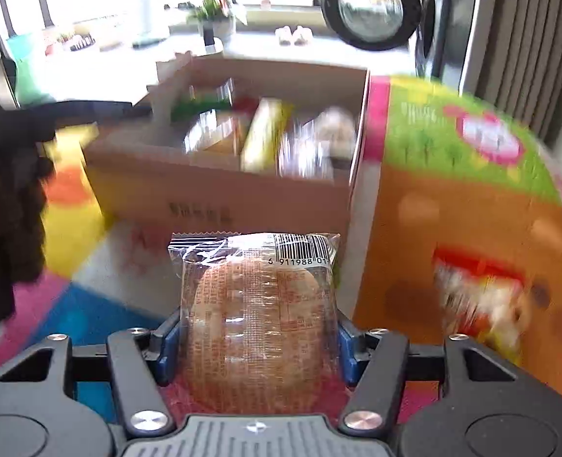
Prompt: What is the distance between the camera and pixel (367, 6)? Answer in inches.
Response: 61.4 inches.

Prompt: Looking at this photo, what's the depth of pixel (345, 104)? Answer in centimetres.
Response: 36.1 centimetres.

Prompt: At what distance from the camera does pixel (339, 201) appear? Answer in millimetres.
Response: 213 millimetres.

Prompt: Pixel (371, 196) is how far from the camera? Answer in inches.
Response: 11.6 inches.

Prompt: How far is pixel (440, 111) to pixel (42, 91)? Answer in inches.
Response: 91.4 inches.

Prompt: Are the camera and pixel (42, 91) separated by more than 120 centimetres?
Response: Yep.

